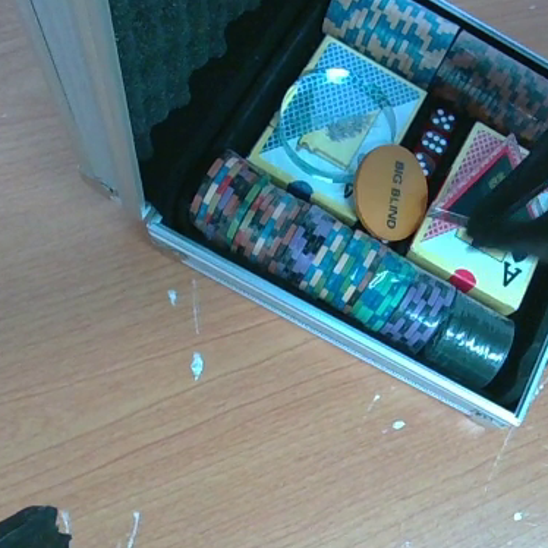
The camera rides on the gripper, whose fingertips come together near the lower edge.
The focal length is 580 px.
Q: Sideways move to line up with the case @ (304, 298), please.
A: 0.6in to the left
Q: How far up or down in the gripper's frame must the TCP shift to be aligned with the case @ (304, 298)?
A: 1.2in down
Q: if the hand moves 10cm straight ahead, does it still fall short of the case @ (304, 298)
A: Yep
